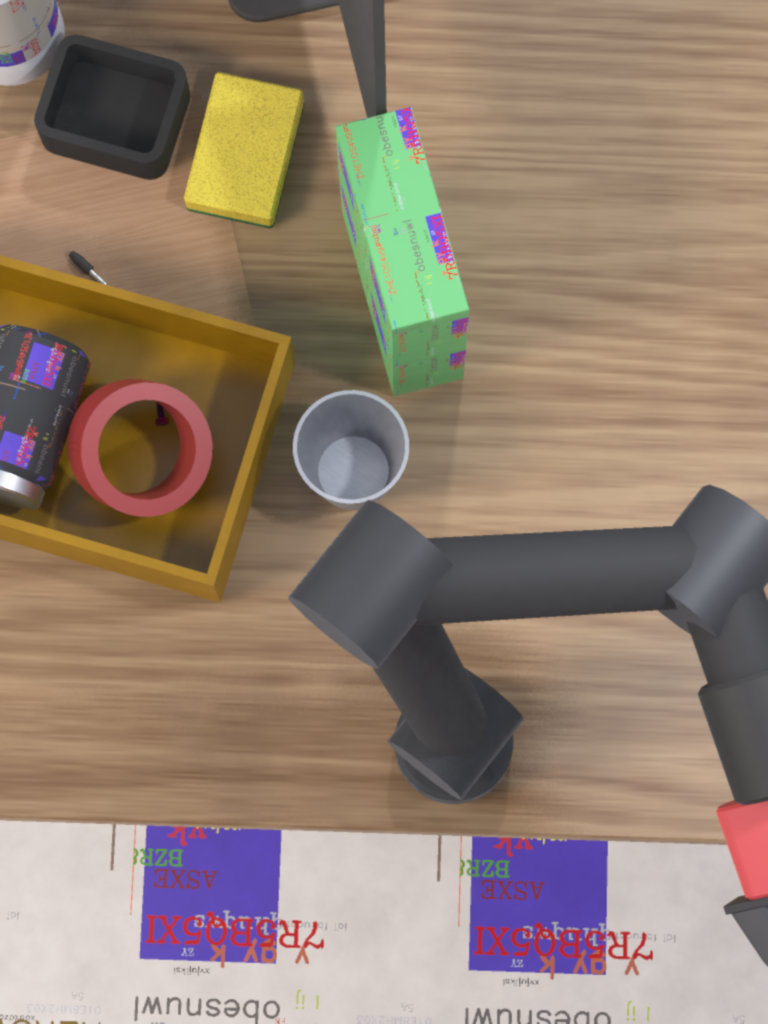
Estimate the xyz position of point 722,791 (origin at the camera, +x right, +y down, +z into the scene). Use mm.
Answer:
(257, 213, 1937)

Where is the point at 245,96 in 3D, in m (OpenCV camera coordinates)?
(-0.110, -0.330, 2.024)

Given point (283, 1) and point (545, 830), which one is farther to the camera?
point (283, 1)

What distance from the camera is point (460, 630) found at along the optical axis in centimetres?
196.4

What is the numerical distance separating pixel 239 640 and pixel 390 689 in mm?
329

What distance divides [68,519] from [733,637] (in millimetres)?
629

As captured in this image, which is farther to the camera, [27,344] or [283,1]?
[283,1]

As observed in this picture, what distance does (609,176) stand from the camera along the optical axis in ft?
6.683

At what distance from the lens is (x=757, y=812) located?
157.7cm

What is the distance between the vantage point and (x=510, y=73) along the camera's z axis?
205.5 centimetres

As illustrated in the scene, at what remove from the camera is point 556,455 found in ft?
6.532

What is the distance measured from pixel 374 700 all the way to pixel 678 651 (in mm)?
237

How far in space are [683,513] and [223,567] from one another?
459 millimetres

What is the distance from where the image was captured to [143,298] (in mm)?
1941

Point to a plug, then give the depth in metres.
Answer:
[85, 266], 2.016 metres

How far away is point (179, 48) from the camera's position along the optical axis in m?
2.062

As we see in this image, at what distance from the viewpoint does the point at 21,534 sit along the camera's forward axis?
1924 millimetres
